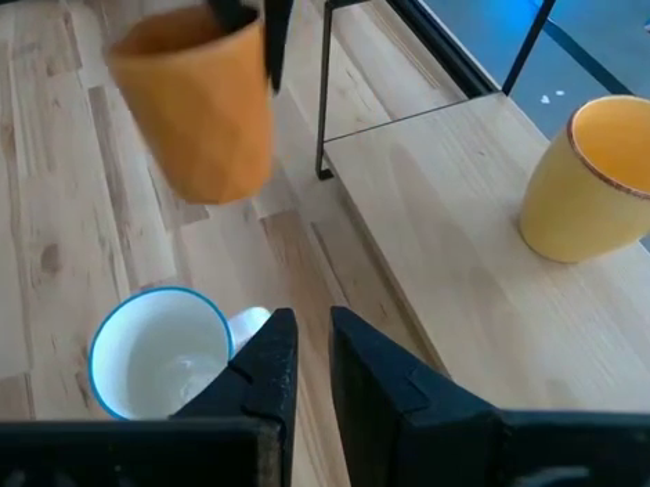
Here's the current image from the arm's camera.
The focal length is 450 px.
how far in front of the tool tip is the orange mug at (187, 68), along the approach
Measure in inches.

5.5 in.

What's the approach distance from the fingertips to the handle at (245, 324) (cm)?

15.1 cm.

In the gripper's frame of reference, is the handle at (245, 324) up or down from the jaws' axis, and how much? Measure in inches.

Down by 3.4 in.

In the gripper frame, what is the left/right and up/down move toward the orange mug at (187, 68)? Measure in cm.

Left by 5.2 cm, then up by 6.2 cm.

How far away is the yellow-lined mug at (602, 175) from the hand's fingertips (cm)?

24.7 cm.

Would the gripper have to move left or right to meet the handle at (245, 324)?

Left.

